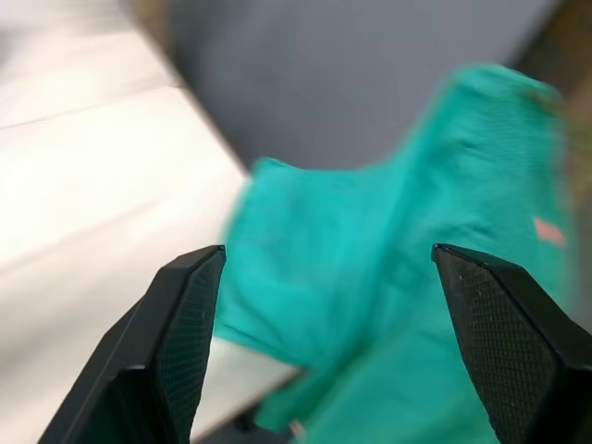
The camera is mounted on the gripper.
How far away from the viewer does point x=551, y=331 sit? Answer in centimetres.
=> About 6.4 cm.
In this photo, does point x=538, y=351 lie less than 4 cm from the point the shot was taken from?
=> Nope.
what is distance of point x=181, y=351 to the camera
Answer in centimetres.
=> About 7.0 cm.
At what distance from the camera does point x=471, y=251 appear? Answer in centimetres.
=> About 9.5 cm.
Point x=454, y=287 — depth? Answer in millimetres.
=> About 92 mm.
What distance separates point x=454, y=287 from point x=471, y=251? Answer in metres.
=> About 0.011 m.
